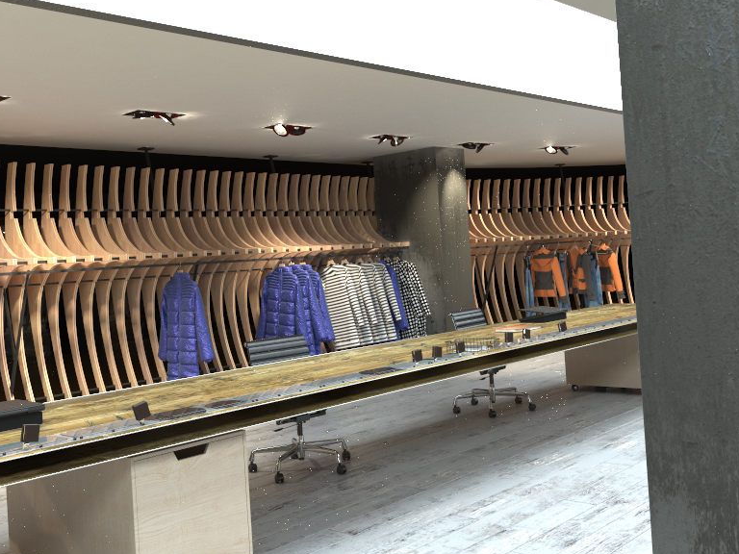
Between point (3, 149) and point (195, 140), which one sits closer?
point (195, 140)

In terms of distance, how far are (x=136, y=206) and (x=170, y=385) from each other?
1272 cm

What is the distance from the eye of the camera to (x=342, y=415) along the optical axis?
7528 mm

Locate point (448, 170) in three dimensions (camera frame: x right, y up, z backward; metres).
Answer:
(1.06, 1.42, -11.30)

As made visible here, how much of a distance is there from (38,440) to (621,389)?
233 inches

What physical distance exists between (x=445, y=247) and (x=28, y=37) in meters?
6.94

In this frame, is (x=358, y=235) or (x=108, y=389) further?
(x=358, y=235)

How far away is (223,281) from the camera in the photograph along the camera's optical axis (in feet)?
33.2

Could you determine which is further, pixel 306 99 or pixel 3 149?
pixel 3 149

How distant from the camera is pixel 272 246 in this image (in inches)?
405

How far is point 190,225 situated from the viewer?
32.3ft

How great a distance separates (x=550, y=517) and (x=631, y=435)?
6.32ft

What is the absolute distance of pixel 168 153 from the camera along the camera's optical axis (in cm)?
1031

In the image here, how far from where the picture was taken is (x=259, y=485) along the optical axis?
537 centimetres

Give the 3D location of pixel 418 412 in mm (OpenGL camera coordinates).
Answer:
(424, -1172, -7451)

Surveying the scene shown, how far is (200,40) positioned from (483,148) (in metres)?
6.87

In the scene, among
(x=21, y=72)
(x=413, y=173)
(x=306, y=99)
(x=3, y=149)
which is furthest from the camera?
(x=413, y=173)

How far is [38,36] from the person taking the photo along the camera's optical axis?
16.5ft

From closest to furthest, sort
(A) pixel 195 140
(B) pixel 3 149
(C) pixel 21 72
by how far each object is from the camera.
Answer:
1. (C) pixel 21 72
2. (A) pixel 195 140
3. (B) pixel 3 149

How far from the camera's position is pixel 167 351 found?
29.8 feet

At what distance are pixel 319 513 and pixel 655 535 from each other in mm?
3839

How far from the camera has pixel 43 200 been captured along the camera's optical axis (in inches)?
344

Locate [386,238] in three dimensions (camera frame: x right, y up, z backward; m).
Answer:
(0.23, 0.54, -11.78)
